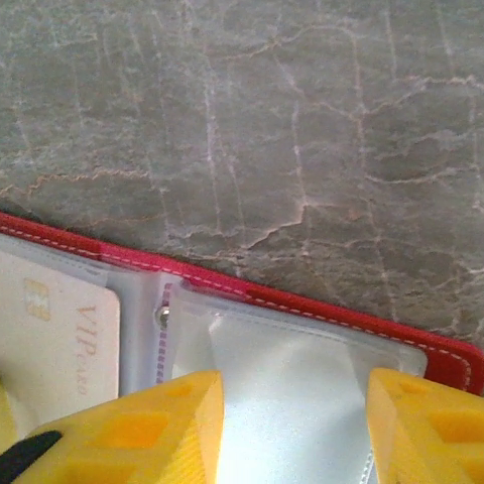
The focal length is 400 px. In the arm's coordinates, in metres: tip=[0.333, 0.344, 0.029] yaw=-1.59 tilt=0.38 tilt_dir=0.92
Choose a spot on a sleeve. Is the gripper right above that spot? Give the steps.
Sleeve: at (289, 373)
Where the gripper would land: (299, 379)
Gap right in the picture: about -0.002 m
Gap up in the picture: about 0.001 m
Picture right, in the arm's axes = (cos(yaw), sin(yaw)) = (cos(-1.59), sin(-1.59)) = (-0.019, -1.000)
Picture up, in the arm's axes = (-sin(yaw), cos(yaw)) = (1.000, -0.019)
Move = gap right * picture right + gap up * picture up = -0.002 * (-0.019, -1.000) + 0.001 * (1.000, -0.019) = (0.001, 0.002) m
New position = tip + move = (0.333, 0.344) + (0.001, 0.002) = (0.334, 0.346) m
Distance to move = sqrt(0.001^2 + 0.002^2) = 0.002 m
Lined up (within 0.02 m)? 0.002 < 0.02, so yes
